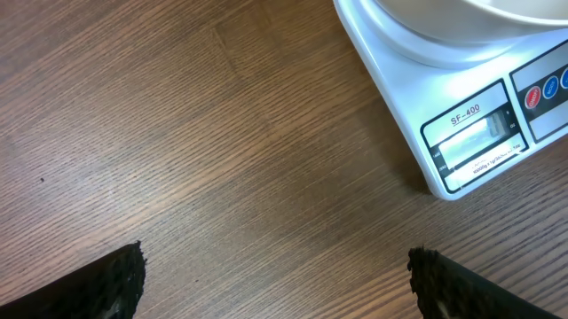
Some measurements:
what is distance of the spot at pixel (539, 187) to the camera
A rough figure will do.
Approximately 0.22 m.

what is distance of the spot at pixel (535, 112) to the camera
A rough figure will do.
Approximately 0.20 m.

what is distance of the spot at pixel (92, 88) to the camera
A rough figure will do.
Approximately 0.20 m.

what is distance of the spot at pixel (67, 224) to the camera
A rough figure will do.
Approximately 0.20 m.

